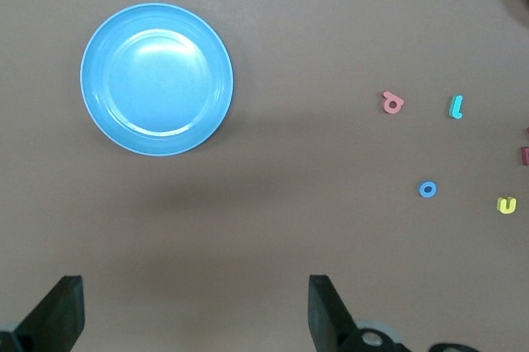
Would you need to slide right to line up with the blue plate at x=155, y=71?
Answer:
No
if the hand moves 22 in straight ahead, does it still fall short of the blue plate at x=155, y=71
Answer:
No
If I want the jaws centered on the blue plate at x=155, y=71 vertically in the wrist view, how far up or down do I go (inches)? Just the number. Positive means down.
Answer:
-4.8
